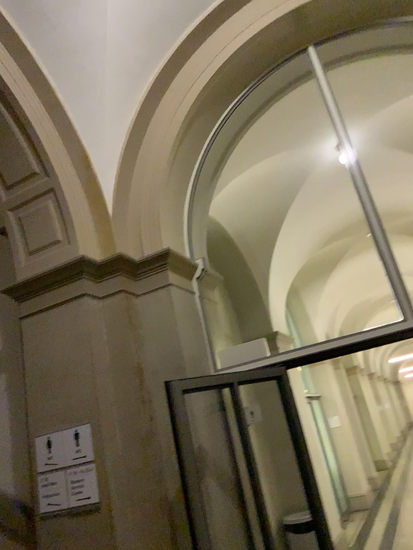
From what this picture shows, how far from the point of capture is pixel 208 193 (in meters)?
3.89

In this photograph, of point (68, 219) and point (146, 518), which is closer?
point (146, 518)

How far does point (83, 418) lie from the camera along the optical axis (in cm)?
269

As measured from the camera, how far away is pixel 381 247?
291cm

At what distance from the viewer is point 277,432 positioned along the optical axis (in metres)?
2.63

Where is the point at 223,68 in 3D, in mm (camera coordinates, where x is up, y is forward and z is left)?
(1460, 3334, -133)

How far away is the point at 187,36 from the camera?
3.31 m

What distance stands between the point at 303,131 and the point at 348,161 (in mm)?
2007

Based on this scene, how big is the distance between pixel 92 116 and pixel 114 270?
1.08m

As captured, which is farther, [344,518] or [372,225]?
[372,225]

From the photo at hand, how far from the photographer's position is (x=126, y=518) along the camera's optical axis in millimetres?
2492

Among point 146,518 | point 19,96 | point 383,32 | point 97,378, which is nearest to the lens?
point 146,518

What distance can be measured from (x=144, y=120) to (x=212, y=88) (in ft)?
1.85

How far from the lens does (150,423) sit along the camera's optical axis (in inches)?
109

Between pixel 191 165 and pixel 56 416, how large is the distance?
2051mm

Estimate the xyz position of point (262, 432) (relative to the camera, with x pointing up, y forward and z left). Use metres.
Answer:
(-0.91, 2.56, -0.32)

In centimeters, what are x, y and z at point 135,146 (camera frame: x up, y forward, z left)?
(89, 331, 50)

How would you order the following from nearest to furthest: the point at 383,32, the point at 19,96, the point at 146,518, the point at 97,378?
the point at 146,518, the point at 97,378, the point at 19,96, the point at 383,32

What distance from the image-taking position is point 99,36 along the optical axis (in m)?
2.95

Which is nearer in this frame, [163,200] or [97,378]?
[97,378]

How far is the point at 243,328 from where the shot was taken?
11.9 feet

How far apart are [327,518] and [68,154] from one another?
2783 millimetres

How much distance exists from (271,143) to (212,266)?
1.82m
